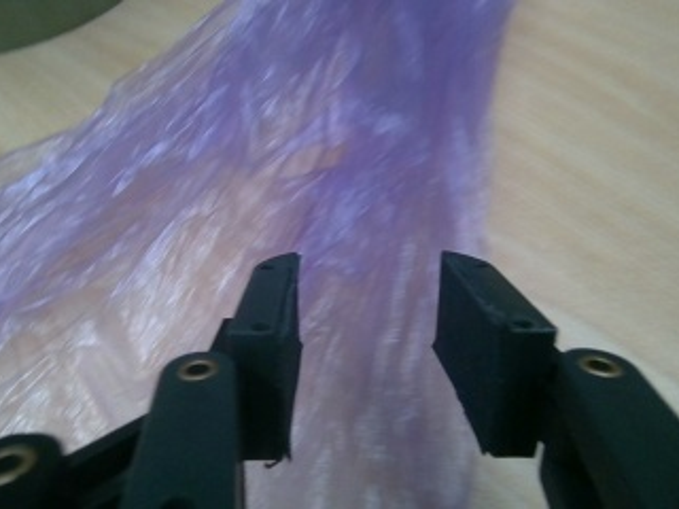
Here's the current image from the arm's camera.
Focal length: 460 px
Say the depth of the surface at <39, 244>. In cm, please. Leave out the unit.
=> 15.1
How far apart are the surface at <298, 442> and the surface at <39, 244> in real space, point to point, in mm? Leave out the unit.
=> 109
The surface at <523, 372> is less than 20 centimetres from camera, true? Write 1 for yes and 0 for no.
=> 1
